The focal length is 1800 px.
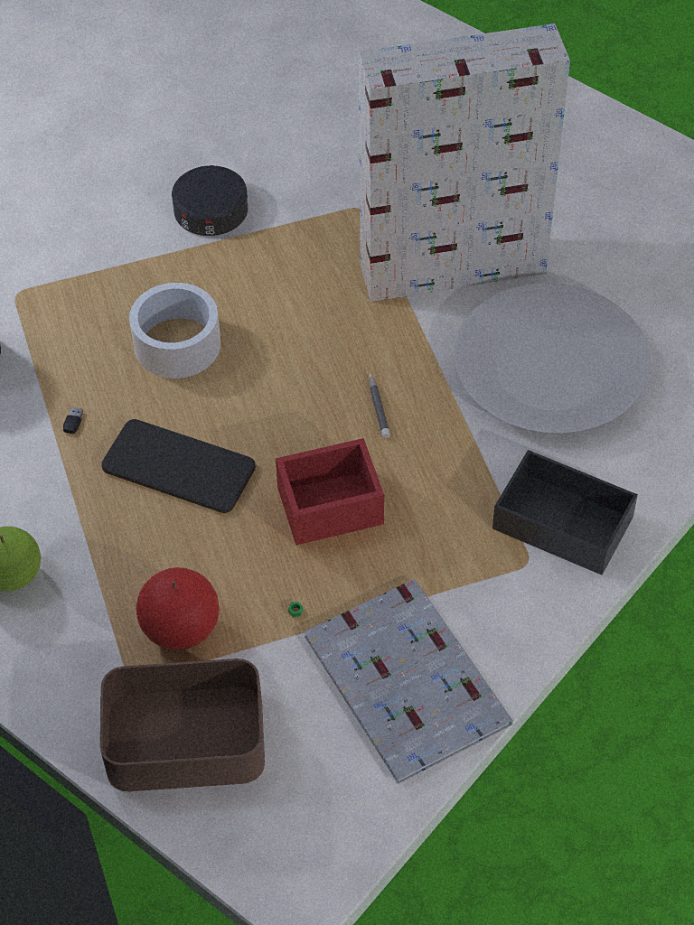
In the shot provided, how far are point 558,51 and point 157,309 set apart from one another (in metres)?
0.509

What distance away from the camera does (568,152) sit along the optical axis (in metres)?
2.112

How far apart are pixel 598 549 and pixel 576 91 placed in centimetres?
69.3

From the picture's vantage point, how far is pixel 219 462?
183.6 cm

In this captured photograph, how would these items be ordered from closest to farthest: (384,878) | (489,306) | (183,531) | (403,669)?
(384,878), (403,669), (183,531), (489,306)

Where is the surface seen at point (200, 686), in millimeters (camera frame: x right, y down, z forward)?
(-137, 209, 1680)

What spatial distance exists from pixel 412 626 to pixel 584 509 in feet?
0.732

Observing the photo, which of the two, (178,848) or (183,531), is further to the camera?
(183,531)

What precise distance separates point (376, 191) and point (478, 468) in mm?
302

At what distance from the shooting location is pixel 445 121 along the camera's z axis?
5.848 feet

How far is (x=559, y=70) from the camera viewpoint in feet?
5.769

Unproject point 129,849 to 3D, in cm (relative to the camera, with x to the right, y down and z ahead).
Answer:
(-29.3, 52.1, 242.6)

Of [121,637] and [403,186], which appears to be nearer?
[121,637]

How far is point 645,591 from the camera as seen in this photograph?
2.661 meters

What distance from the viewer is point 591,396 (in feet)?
6.195

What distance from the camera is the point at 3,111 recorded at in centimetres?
216.5

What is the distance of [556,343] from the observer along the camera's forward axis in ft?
6.337
